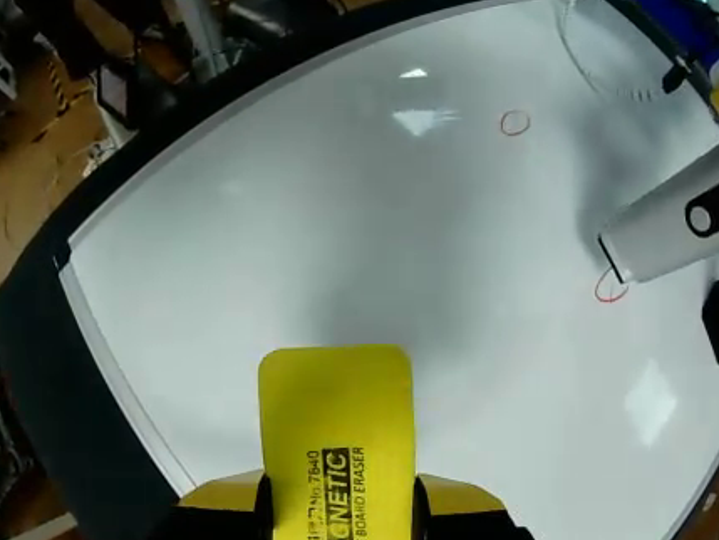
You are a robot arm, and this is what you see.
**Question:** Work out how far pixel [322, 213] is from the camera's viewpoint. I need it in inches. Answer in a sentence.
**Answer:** In this image, the depth of pixel [322, 213] is roughly 9.4 inches.

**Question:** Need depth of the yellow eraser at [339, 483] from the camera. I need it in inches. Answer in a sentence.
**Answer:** The estimated depth of the yellow eraser at [339, 483] from the camera is 3.3 inches.

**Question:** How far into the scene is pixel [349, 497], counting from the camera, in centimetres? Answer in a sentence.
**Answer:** Relative to the camera, pixel [349, 497] sits at a depth of 8.4 centimetres.

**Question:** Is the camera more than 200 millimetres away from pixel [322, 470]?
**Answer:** Nope

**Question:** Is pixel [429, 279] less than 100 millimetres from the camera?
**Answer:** Nope

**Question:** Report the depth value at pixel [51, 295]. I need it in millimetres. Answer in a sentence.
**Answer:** Seen from the camera, pixel [51, 295] lies at a depth of 222 millimetres.

